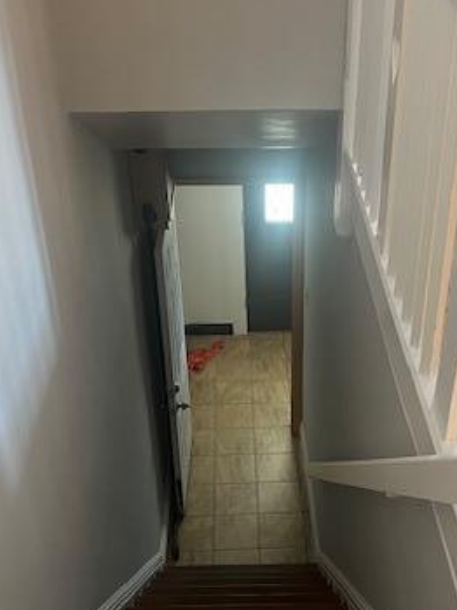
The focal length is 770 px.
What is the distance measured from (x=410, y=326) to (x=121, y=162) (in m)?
2.11

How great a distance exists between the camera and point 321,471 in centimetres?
317

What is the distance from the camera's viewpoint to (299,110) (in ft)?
8.28

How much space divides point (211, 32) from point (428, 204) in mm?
1200

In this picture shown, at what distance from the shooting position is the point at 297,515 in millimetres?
4803

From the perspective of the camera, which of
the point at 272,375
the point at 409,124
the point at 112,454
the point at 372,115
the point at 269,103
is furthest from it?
the point at 272,375

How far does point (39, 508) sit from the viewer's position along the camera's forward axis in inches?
80.1

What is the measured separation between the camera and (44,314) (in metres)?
2.18

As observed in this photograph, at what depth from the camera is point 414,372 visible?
5.27 feet

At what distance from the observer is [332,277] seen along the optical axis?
3204mm

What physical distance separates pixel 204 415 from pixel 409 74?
173 inches

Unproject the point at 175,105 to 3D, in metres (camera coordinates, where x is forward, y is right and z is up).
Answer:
(2.51, -0.17, 0.63)

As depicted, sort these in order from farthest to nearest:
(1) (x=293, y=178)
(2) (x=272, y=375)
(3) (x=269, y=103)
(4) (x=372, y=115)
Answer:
(2) (x=272, y=375)
(1) (x=293, y=178)
(3) (x=269, y=103)
(4) (x=372, y=115)

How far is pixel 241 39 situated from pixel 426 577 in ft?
5.44

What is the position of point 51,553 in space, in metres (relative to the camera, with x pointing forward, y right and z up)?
(2.14, -0.49, -0.69)

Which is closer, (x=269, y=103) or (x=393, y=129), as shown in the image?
(x=393, y=129)

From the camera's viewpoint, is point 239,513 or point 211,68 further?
point 239,513

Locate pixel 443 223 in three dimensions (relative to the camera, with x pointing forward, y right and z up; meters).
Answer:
(1.40, 0.39, 0.15)

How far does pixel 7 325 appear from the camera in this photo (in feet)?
6.01

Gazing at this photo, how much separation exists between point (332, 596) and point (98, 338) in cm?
155

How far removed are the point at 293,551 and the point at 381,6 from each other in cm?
342

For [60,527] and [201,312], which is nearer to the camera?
[60,527]

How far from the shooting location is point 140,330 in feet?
13.3
